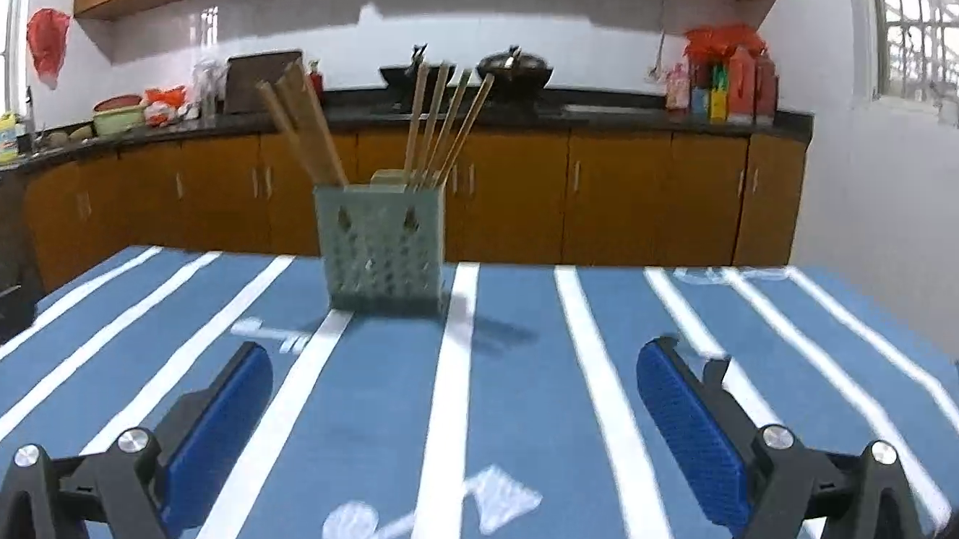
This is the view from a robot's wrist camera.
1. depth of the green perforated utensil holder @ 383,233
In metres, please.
0.451 metres.
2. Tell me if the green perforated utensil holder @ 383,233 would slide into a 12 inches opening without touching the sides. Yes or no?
Yes.
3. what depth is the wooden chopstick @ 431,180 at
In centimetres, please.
45.4 centimetres.
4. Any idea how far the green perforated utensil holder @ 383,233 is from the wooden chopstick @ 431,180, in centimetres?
7.2 centimetres.
